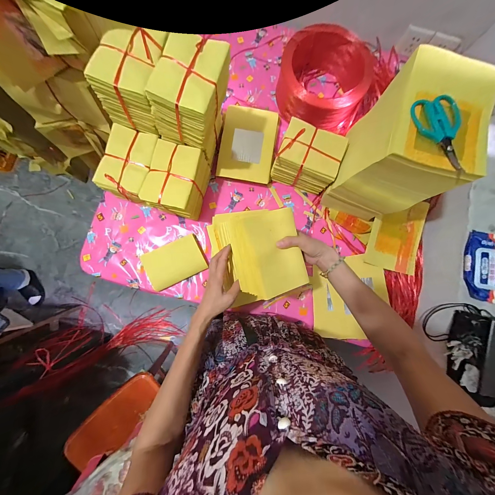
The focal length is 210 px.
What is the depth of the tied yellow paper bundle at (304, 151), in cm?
62.5
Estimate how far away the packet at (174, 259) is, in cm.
62.5
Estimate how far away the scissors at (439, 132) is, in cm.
39.1
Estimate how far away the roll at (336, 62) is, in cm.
67.0
